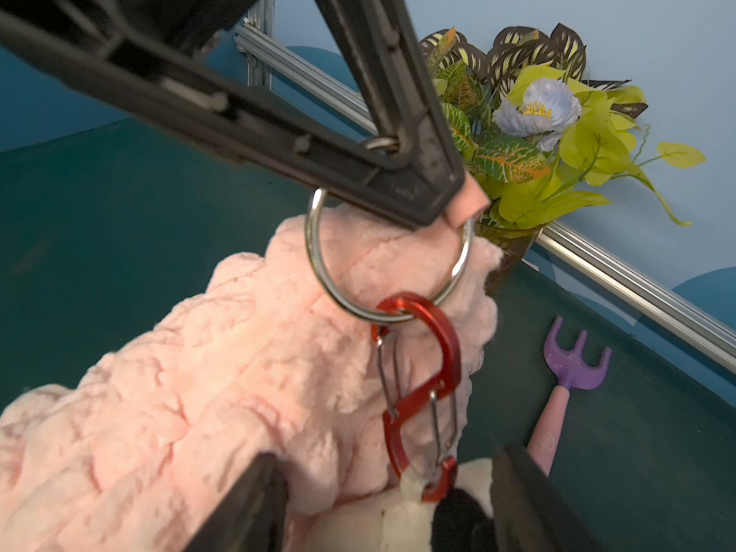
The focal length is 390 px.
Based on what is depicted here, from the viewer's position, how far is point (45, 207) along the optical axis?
49.6 cm

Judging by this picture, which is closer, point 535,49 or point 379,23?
point 379,23

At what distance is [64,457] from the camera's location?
0.108m

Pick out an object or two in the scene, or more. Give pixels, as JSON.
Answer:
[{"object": "silver ring", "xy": [321, 269]}, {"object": "red carabiner", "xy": [428, 390]}]

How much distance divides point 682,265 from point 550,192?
269mm

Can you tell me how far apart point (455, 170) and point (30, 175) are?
0.648 m

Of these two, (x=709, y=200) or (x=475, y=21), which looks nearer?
(x=709, y=200)

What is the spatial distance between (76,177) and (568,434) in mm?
690

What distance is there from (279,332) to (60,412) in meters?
0.069

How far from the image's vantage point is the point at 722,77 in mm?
381

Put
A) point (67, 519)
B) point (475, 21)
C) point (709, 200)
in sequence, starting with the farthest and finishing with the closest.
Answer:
point (475, 21) > point (709, 200) > point (67, 519)

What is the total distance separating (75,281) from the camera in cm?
43.8

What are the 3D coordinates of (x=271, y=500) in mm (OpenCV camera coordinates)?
(-21, 45, 88)

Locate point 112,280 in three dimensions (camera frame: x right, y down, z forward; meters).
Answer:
(-0.283, 0.003, 0.448)

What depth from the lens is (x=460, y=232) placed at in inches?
3.89

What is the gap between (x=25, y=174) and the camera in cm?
52.4

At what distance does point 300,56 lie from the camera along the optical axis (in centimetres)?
71.7

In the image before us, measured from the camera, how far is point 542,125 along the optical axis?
1.001ft
